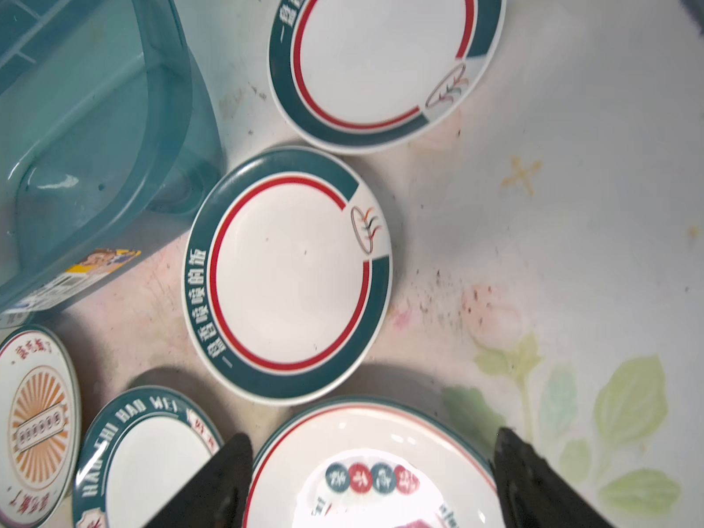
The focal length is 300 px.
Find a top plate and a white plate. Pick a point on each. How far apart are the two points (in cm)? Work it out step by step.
Top plate: pixel (376, 64), depth: about 24.0 cm
White plate: pixel (362, 463), depth: about 21.1 cm
Offset across the image: about 28.3 cm
Depth offset = 24.0 - 21.1 = 2.9 cm
Total distance = sqrt(offset across the image^2 + depth offset^2) = sqrt(28.3^2 + 2.9^2) = 28.4 cm
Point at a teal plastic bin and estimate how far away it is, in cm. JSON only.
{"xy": [80, 155], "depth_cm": 33.9}
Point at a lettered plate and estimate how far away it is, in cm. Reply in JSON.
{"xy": [288, 273], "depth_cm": 24.8}
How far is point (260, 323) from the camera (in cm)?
25.0
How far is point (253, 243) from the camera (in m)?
0.26
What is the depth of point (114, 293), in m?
0.31
